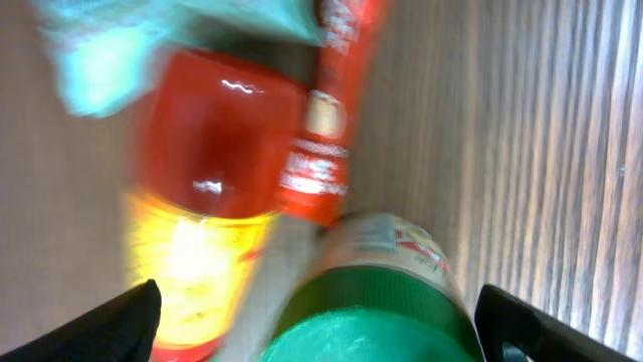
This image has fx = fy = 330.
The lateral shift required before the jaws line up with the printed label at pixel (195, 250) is 4.7 cm to the left.
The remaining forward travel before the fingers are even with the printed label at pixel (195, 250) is 2.9 cm.
